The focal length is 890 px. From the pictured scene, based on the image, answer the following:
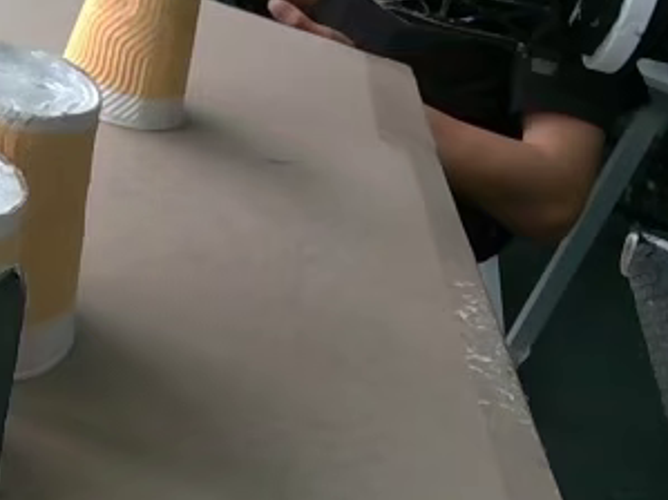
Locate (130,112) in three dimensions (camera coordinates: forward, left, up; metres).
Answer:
(0.450, 0.106, 0.071)

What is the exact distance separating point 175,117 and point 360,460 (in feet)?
0.81

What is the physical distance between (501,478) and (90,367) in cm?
14.6

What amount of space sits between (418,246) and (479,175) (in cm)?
49.4

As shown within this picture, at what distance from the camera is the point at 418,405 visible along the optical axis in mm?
335

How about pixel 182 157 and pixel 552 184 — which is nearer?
pixel 182 157

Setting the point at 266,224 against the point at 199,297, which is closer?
the point at 199,297

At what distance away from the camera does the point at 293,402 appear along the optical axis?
1.006 feet

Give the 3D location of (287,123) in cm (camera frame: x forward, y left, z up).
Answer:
(54.7, 3.0, 7.8)

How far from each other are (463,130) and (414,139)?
330 millimetres

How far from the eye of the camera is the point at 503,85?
1.02 m

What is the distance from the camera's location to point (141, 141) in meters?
0.45

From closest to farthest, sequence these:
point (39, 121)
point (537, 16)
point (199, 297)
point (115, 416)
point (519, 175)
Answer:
1. point (39, 121)
2. point (115, 416)
3. point (199, 297)
4. point (537, 16)
5. point (519, 175)

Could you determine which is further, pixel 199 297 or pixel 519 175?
pixel 519 175

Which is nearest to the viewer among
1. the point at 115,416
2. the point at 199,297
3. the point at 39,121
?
the point at 39,121

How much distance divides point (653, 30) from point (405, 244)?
0.15 m

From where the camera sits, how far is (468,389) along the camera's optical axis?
14.05 inches

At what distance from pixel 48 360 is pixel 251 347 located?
3.18 inches

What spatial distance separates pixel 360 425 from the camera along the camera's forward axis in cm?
31.0

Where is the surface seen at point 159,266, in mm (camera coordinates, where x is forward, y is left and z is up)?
(350, 70, -7)

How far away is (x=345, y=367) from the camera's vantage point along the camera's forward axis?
0.34 m

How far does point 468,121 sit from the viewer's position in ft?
3.38

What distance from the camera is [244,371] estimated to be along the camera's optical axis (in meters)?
0.31
